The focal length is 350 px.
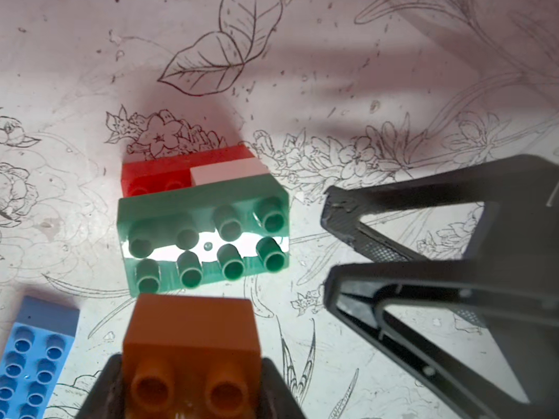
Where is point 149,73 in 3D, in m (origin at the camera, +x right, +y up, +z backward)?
(-0.059, 0.058, -0.149)

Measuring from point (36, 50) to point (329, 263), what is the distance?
19.3 cm

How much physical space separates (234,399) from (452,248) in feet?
0.711

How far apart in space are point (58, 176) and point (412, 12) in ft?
0.615

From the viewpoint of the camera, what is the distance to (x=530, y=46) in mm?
217

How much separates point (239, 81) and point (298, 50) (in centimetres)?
3.1

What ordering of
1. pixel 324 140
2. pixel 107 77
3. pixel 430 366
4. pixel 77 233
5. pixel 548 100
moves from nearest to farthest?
pixel 430 366
pixel 107 77
pixel 77 233
pixel 324 140
pixel 548 100

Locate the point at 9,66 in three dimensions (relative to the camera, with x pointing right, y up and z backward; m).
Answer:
(-0.115, 0.057, -0.125)

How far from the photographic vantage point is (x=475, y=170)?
0.155m

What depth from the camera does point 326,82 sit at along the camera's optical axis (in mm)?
183

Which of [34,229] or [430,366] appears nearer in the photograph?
[430,366]

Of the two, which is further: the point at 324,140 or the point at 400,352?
the point at 324,140

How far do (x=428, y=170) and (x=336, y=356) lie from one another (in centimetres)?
13.2

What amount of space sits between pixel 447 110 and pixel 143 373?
202 millimetres

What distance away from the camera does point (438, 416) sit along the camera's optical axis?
34.2cm

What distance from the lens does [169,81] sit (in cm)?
15.4

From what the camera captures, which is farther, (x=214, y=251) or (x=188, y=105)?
(x=188, y=105)

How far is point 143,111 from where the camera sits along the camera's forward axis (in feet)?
0.506

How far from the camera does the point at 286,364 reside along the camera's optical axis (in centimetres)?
25.9

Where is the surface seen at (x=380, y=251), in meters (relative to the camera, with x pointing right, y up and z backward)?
(0.039, -0.016, -0.164)

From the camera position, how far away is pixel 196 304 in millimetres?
92

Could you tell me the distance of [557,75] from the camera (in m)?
0.232

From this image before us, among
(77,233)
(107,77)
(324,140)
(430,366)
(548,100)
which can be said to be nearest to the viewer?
(430,366)
